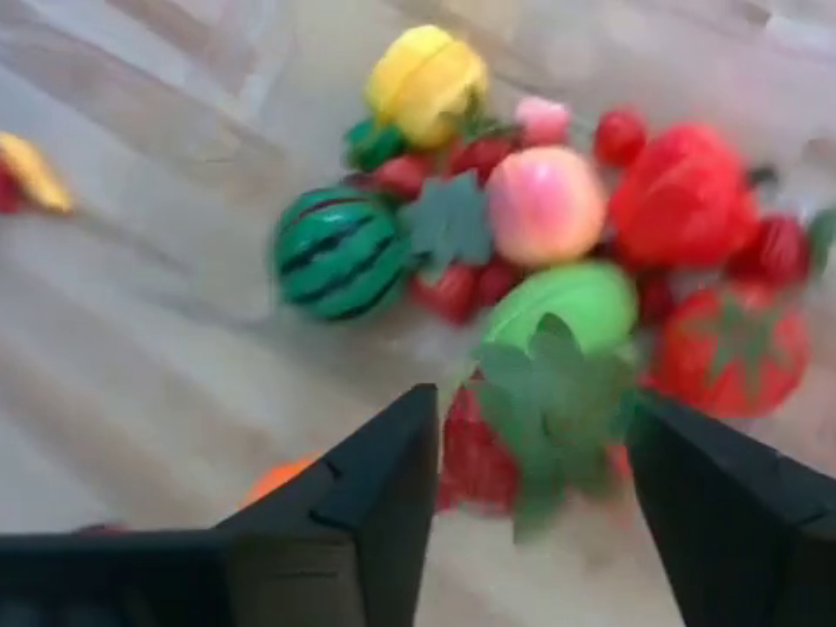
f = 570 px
Q: For the tomato @ (730, 345) to be deleted by the crop, which half of the frame should be trimmed off, right or left?
A: Right.
Q: Swiping on a touchscreen showing this image from the striped melon straight over to the tomato @ (730, 345), would the swipe go right or left?
A: Right.
Q: Suppose a check flags an error unless the striped melon sits left of the gripper from the camera's view. Would the check pass?
A: Yes.
